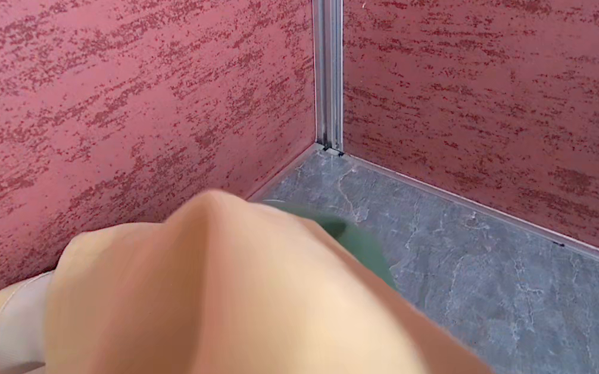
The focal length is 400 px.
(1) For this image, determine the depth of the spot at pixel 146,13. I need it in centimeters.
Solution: Roughly 35.4 centimeters.
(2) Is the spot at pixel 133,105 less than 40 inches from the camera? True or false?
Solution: True.
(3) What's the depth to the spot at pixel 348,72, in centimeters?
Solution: Roughly 62.9 centimeters.
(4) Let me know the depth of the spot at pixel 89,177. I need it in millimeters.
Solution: Roughly 366 millimeters.
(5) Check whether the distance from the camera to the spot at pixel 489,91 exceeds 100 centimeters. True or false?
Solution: False.
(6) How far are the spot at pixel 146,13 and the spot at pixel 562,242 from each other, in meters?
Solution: Roughly 0.511 meters.
